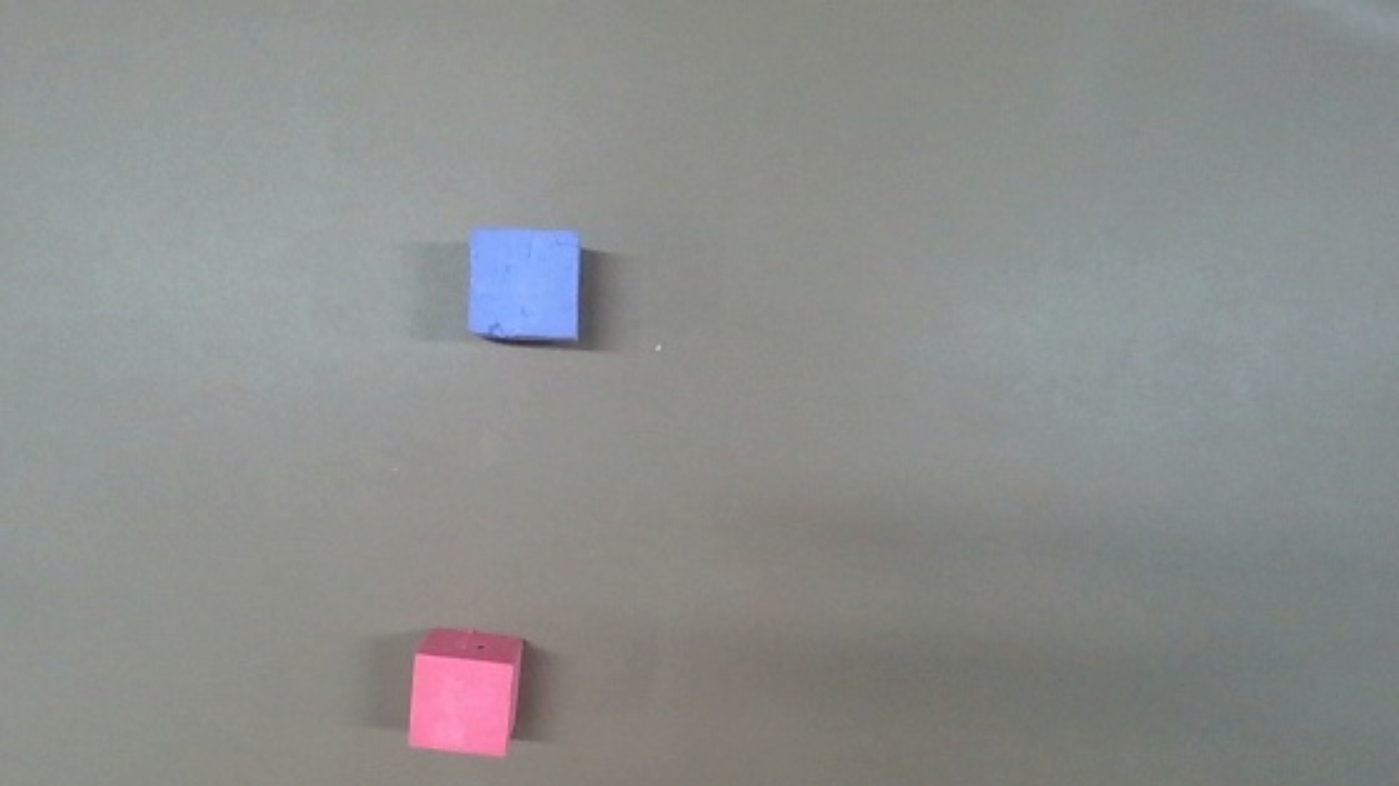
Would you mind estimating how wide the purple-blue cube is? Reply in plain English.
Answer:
Close to 5.9 cm.
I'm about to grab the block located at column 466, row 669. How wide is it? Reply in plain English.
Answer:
The block located at column 466, row 669: about 6.2 cm.
